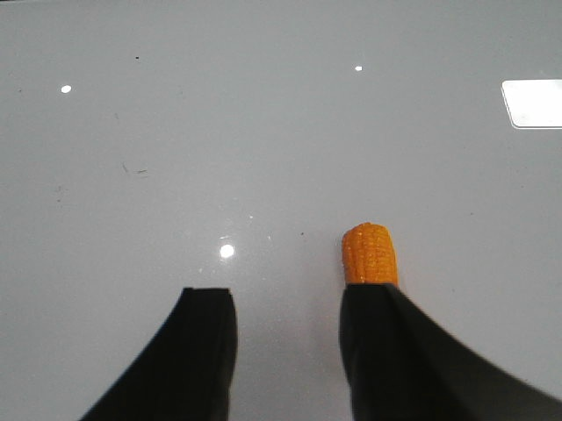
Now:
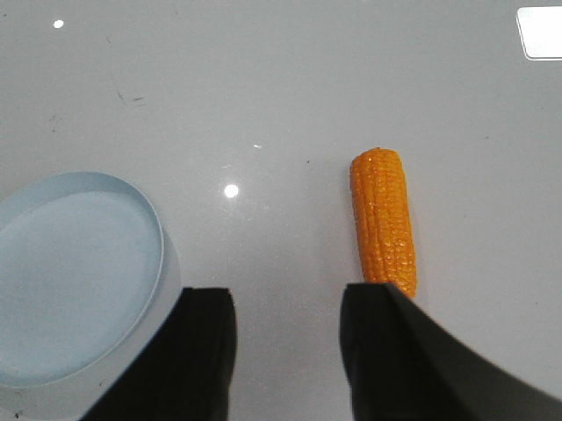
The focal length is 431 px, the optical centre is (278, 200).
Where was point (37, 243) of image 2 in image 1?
[34, 313]
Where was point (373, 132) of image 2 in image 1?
[364, 205]
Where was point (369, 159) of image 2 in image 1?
[359, 233]
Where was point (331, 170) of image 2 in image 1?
[324, 242]
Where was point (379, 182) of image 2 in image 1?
[370, 257]
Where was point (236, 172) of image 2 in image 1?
[232, 243]
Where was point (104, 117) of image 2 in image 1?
[108, 189]
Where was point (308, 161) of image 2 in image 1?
[302, 233]
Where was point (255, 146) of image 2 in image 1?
[251, 217]
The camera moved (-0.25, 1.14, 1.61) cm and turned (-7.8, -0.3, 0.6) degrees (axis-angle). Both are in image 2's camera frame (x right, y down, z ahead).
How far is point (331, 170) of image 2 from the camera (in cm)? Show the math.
Same point in image 1: (324, 242)
Lens distortion: small
With the camera's turn undone = (324, 242) rotated by (7.8, 0.3, -0.6) degrees = (326, 183)
Disparity in y = 183 - 170 = 13 px
Pixels from centre = 183 - 200 = -17 px
Depth = (focal length * move down - pixels from centre * move ahead) / disparity = (431 * 1.14 - (-17) * 1.61) / 13 = (491.34 - (-27.37)) / 13 = 518.71 / 13 = 39.9 cm
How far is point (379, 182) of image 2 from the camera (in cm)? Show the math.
Same point in image 1: (370, 257)
Lens distortion: small
With the camera's turn undone = (370, 257) rotated by (7.8, 0.3, -0.6) degrees = (372, 197)
Disparity in y = 197 - 182 = 15 px
Pixels from centre = 197 - 200 = -3 px
Depth = (focal length * move down - pixels from centre * move ahead) / disparity = (431 * 1.14 - (-3) * 1.61) / 15 = (491.34 - (-4.83)) / 15 = 496.17 / 15 = 33.1 cm
